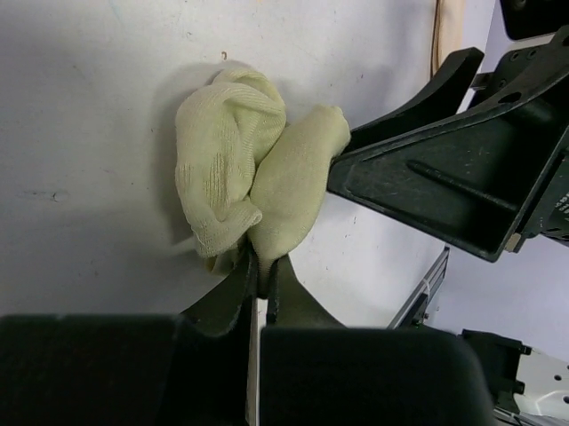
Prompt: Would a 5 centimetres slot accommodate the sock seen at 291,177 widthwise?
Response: Yes.

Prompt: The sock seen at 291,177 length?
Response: 7.0 centimetres.

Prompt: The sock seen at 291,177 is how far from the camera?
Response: 13.7 centimetres.

